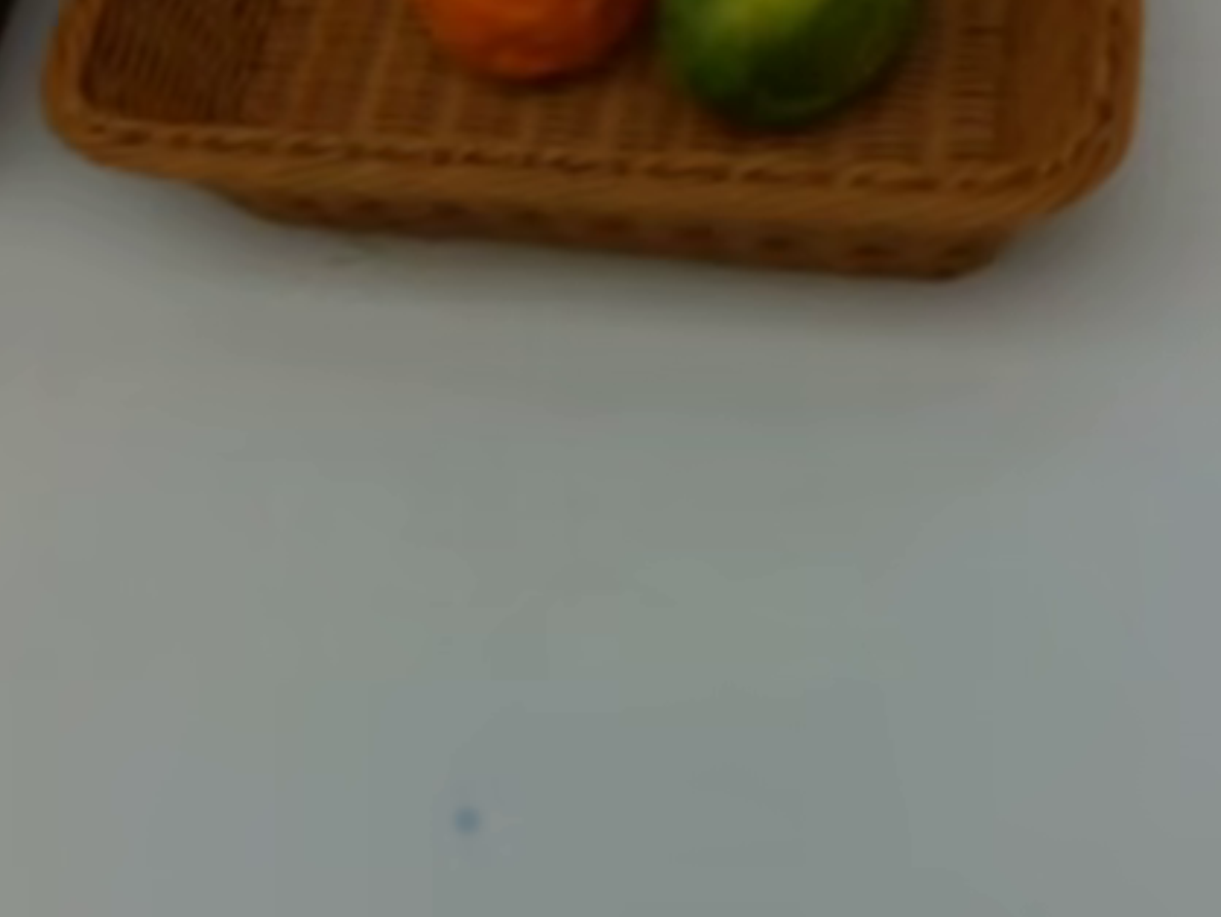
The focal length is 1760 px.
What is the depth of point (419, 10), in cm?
54.9
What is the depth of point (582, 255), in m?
0.519
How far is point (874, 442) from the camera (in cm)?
48.0
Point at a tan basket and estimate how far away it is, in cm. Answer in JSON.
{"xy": [594, 170], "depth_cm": 44.9}
